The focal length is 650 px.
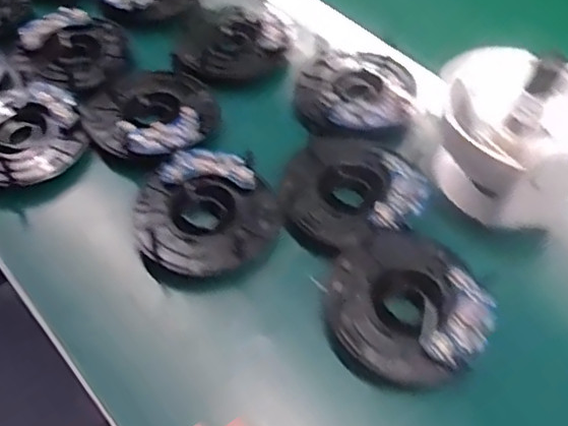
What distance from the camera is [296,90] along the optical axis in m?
0.560

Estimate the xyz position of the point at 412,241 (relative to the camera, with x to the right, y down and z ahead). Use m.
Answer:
(0.086, 0.019, 0.444)

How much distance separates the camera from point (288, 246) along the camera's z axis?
453 millimetres

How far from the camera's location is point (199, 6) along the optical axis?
0.612 meters

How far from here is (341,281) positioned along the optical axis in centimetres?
42.5

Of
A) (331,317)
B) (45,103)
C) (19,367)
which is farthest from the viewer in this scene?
(19,367)

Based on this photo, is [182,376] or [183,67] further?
[183,67]

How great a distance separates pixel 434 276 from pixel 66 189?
280mm

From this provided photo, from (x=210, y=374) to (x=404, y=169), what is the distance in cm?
20.4

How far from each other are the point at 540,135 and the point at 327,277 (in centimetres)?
15.9

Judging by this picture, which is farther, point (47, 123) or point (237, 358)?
point (47, 123)

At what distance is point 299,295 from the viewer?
1.417 ft

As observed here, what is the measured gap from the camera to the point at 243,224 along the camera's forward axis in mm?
455

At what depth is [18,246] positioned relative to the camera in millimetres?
475

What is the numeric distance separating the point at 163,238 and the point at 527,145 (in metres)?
0.244

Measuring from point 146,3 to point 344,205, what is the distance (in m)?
0.289

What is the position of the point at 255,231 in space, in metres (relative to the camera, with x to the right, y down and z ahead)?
(-0.020, 0.013, 0.454)

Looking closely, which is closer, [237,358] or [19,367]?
[237,358]

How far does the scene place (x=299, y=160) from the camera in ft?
1.623

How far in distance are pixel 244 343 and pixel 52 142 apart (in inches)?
8.63

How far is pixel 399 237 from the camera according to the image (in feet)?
1.461

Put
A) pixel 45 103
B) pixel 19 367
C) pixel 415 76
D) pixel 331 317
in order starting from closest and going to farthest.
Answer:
pixel 331 317
pixel 45 103
pixel 415 76
pixel 19 367

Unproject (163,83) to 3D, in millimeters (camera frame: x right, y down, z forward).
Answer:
(-102, -109, 540)
